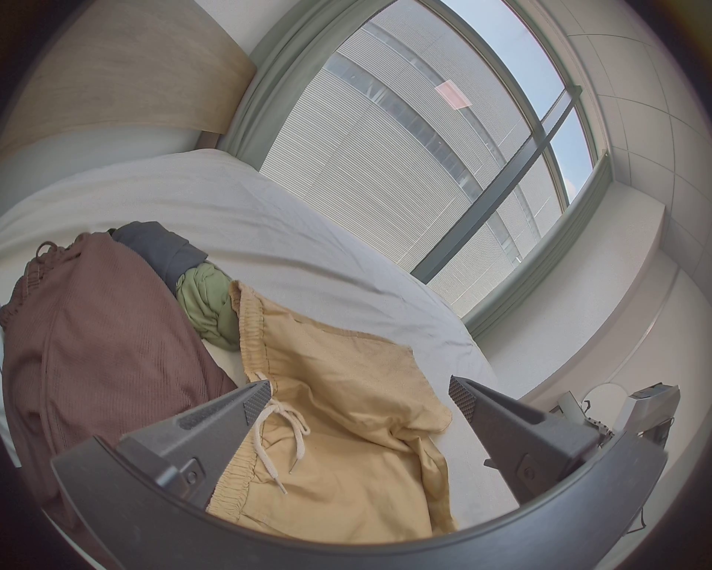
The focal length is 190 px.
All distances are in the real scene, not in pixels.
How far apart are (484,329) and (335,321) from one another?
75.31 inches

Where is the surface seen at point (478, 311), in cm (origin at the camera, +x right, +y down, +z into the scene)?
(115.1, 24.9, 160.8)

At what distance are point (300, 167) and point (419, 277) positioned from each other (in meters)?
1.135

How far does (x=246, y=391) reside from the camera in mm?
71

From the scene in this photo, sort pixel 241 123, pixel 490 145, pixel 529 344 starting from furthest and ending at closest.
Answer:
pixel 529 344, pixel 490 145, pixel 241 123

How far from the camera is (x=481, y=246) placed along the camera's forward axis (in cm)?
136.3

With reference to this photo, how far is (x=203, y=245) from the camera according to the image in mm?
298

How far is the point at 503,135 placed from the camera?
3.186 feet

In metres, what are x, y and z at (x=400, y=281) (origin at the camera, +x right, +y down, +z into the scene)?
(0.243, -0.021, 1.016)

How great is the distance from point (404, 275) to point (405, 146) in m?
0.811

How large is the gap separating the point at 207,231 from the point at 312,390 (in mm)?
371

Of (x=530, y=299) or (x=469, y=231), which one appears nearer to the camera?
(x=469, y=231)

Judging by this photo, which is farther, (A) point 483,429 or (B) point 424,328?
(B) point 424,328

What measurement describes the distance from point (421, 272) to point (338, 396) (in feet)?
4.596

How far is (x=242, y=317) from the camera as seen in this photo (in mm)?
200

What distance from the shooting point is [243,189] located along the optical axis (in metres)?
0.589

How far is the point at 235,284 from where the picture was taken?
0.229 metres

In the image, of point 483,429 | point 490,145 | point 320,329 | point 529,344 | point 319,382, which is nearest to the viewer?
point 483,429

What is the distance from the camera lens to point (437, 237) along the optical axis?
1.406m

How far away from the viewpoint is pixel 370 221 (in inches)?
49.66

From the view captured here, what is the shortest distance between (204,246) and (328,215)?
3.198 feet

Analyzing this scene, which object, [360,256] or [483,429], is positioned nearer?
[483,429]

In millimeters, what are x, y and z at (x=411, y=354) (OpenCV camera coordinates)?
(156, 193, 507)
